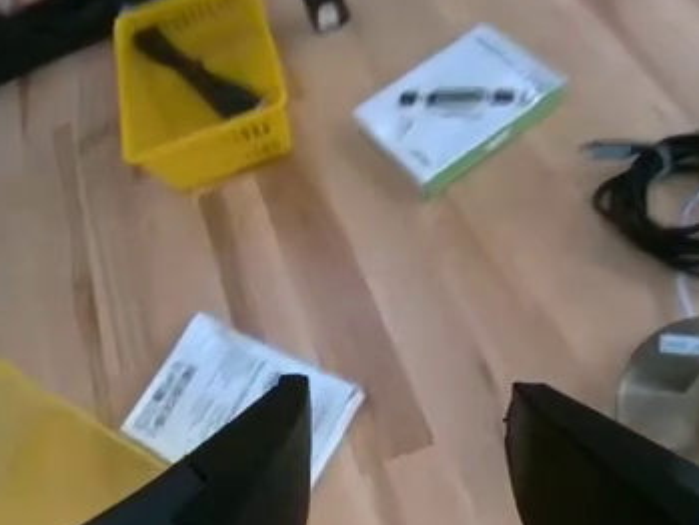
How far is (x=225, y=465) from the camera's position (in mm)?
72

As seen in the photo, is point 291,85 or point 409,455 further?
point 291,85

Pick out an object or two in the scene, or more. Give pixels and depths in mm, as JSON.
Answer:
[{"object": "black clip", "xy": [187, 63], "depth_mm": 486}]

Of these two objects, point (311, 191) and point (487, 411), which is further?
point (311, 191)

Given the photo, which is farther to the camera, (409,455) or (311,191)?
(311,191)

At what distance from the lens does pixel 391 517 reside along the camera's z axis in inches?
12.97

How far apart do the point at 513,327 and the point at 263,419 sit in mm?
298

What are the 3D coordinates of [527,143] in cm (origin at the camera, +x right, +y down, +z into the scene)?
(11.6, -7.7, 42.7)

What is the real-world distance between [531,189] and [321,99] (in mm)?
176

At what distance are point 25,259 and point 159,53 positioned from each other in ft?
0.606

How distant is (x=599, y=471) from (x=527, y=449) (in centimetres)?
2.1

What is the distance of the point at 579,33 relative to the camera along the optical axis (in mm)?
463

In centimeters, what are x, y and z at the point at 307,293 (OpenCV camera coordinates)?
(-2.6, 2.0, 41.0)

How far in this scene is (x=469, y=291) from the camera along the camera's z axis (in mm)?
383

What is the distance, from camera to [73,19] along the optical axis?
23.10 inches

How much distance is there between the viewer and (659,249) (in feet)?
1.147

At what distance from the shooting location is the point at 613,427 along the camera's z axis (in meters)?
0.082

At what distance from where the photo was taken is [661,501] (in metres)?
0.062
